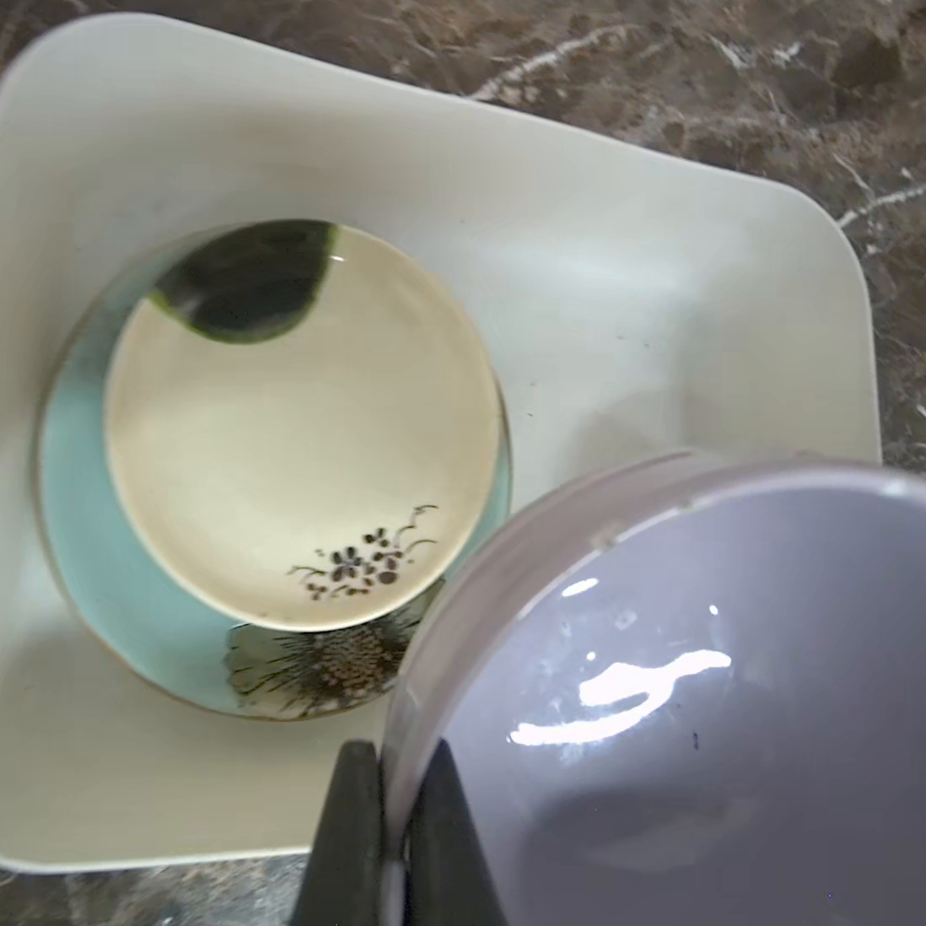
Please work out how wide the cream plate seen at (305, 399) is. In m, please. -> 0.155 metres
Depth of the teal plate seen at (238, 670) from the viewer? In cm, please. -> 23.1 centimetres
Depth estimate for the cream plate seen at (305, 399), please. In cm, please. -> 23.8 centimetres
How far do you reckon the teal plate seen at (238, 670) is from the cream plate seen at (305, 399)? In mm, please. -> 107 millimetres
